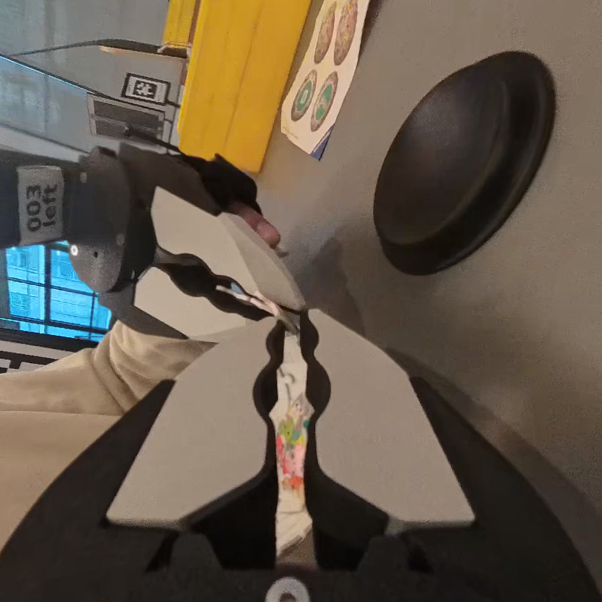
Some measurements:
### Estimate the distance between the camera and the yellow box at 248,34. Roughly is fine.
about 17 inches

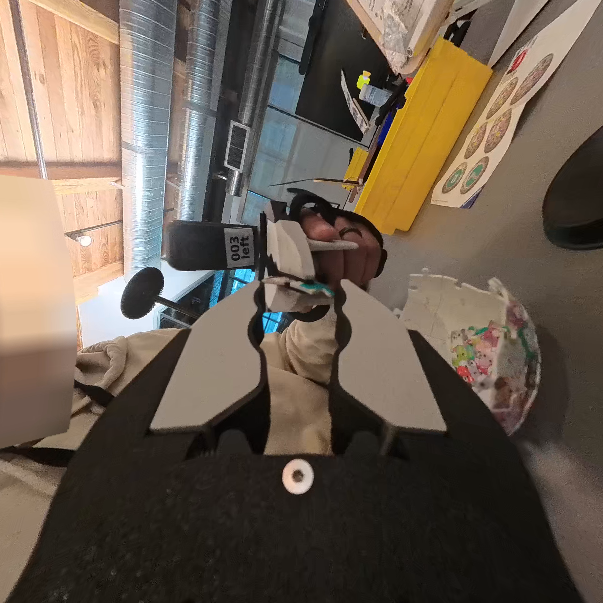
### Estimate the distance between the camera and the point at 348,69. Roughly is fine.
about 118 inches

